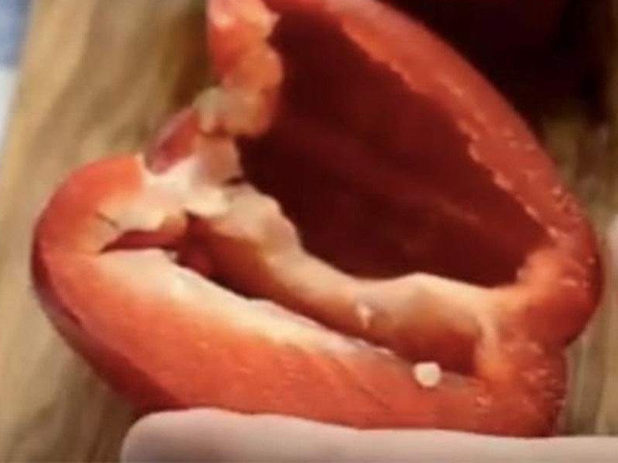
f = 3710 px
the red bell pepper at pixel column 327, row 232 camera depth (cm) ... 60
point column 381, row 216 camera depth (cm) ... 60
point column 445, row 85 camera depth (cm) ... 59
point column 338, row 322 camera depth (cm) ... 57
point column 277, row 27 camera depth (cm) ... 60
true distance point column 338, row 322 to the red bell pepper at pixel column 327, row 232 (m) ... 0.03
